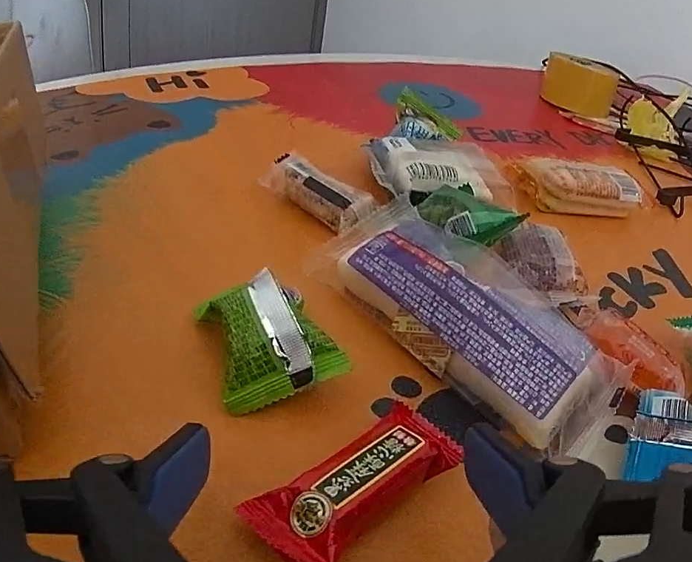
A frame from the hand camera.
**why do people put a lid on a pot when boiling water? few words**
so it heats up faster

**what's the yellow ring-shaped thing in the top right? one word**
tape

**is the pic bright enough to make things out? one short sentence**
Yes, it's well lit, though fine detail looks a bit soft.

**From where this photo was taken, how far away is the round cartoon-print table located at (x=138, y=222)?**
27.2 cm.

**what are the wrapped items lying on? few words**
a colorful painted tabletop

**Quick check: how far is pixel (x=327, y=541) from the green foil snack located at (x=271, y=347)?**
7.1 cm.

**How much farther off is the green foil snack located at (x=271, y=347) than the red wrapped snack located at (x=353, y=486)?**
3.6 cm.

